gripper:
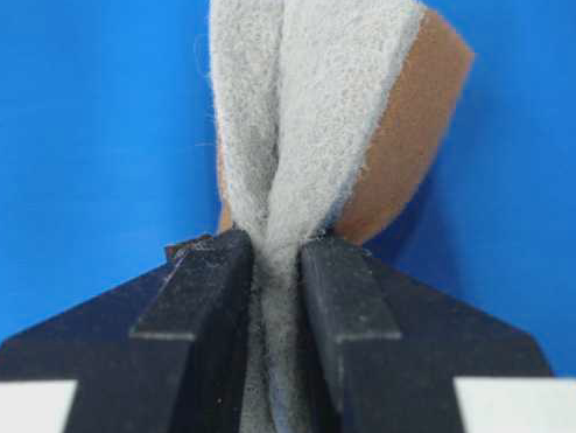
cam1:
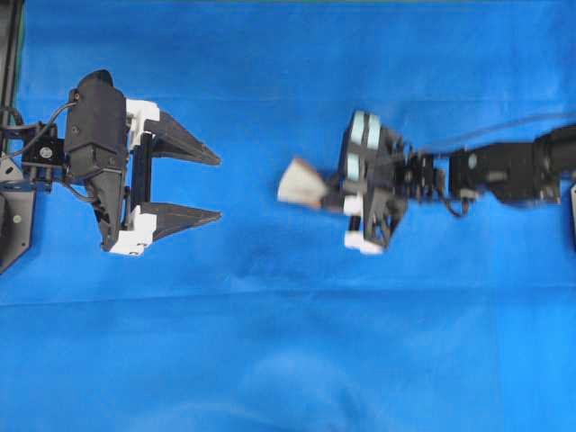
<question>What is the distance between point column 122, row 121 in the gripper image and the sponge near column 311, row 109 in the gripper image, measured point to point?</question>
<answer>6.1 cm</answer>
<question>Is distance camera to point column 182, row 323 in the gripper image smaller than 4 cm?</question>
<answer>no</answer>
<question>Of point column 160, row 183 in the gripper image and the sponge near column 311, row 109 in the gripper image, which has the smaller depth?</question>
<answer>the sponge near column 311, row 109 in the gripper image</answer>
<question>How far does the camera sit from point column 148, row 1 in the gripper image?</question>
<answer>19.8 cm</answer>
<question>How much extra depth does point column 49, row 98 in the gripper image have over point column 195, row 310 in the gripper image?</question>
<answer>10.0 cm</answer>
